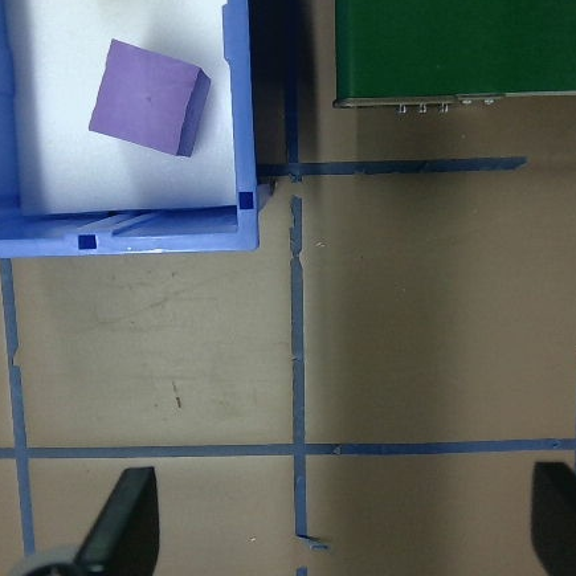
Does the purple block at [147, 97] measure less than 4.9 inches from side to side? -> Yes.
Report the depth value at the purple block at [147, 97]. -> 0.407 meters.
